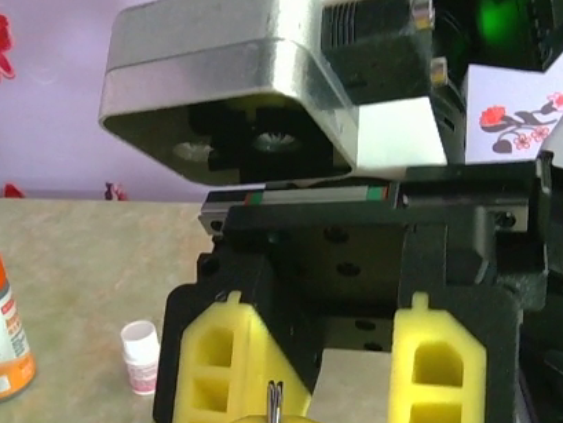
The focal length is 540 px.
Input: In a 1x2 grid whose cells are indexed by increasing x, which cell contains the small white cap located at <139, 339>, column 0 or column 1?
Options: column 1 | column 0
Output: column 0
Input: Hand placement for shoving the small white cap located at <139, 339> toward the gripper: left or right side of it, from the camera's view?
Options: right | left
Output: left
